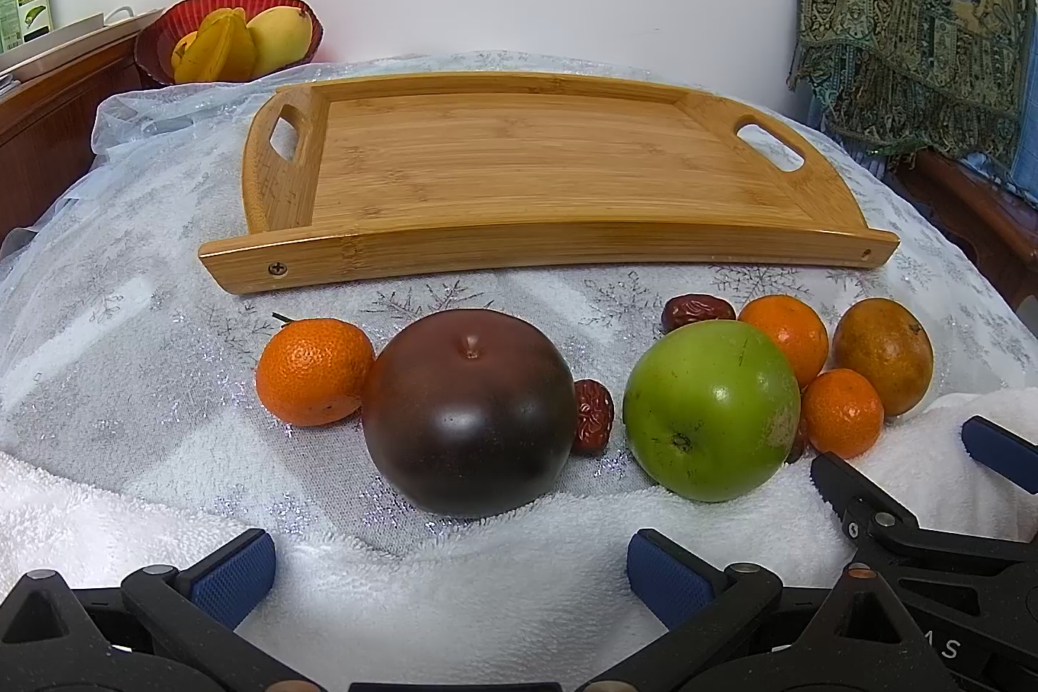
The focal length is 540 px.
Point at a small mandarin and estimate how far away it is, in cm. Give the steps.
Pixel: (316, 371)
Endpoints: (297, 426), (328, 318)
Span in the image = √((328 − 297)² + (426 − 318)²) = 112 px
Physical span ≈ 3.6 cm
Distance = focal length × physical span / span in the image = 540 × 3.6 / 112 = 17.4 cm
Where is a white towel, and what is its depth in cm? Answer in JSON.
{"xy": [22, 486], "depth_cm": 15.2}
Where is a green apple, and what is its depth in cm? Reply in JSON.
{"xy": [708, 408], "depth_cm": 14.1}
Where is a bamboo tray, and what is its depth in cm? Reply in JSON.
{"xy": [528, 158], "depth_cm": 29.7}
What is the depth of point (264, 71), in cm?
46.1
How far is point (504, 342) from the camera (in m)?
0.155
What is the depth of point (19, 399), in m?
0.191
